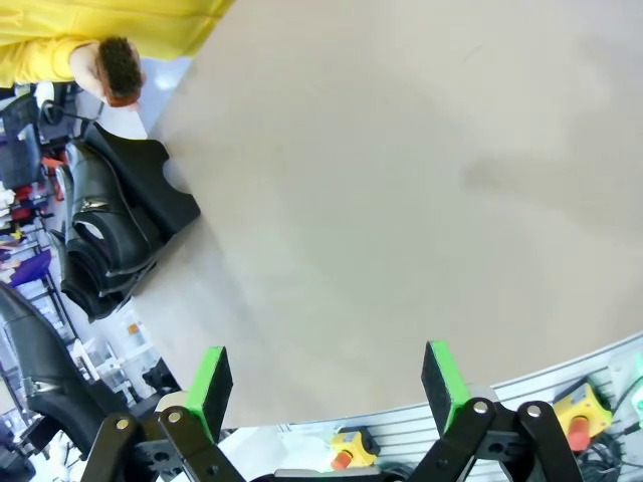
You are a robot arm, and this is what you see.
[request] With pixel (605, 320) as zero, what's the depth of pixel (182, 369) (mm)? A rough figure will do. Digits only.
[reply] 531
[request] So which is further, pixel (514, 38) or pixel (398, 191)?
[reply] pixel (398, 191)
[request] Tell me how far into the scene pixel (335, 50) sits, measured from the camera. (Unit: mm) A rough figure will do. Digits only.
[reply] 365
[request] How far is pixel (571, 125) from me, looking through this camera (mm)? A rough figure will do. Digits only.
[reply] 260
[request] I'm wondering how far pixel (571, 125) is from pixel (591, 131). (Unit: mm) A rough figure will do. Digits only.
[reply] 20
